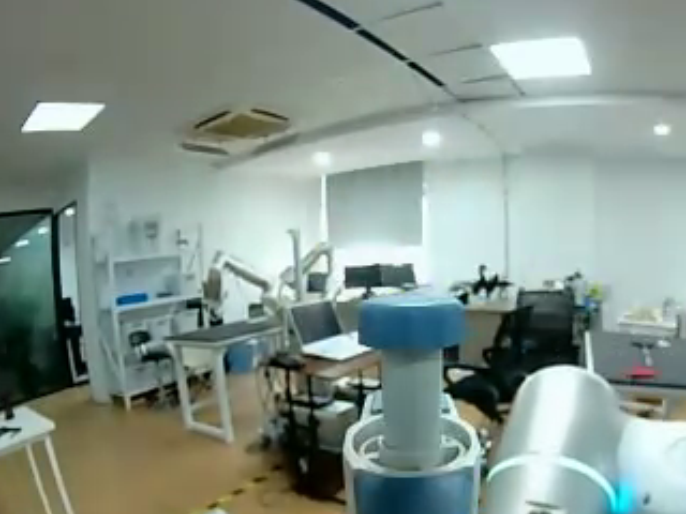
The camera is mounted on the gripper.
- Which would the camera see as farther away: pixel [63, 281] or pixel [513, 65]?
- Pixel [63, 281]
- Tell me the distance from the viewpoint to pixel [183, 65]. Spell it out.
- Two hundred eighty centimetres
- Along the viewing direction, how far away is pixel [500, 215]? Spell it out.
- Five hundred twenty-four centimetres
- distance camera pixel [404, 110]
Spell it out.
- Four hundred nine centimetres
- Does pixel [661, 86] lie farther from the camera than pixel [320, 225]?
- No
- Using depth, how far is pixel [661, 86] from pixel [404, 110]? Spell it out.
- Two hundred twenty-five centimetres
